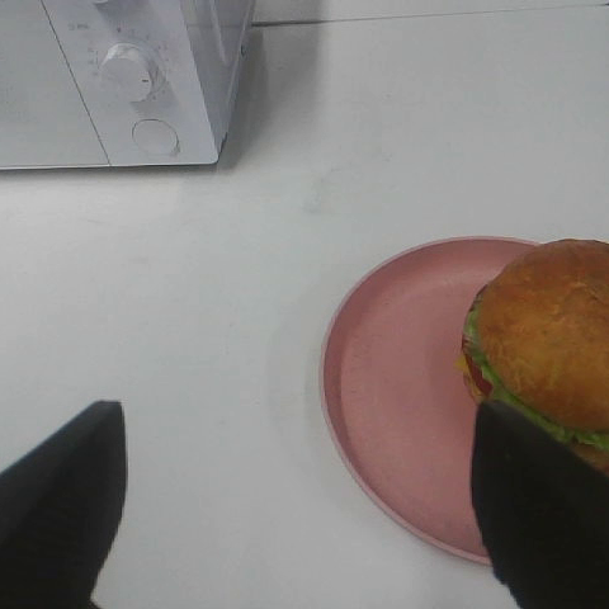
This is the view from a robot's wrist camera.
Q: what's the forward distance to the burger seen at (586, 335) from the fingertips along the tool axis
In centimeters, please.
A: ~16.1 centimeters.
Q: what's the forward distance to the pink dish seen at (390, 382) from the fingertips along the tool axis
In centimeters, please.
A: ~23.6 centimeters.
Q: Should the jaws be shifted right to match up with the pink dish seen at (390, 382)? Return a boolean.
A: True
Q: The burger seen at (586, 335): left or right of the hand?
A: Right.
